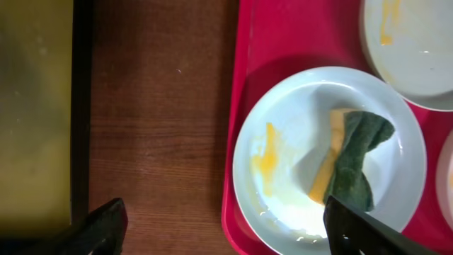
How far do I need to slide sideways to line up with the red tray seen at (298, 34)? right: 7.1 centimetres
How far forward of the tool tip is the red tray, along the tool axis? around 17.5 centimetres
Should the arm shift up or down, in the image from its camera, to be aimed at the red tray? up
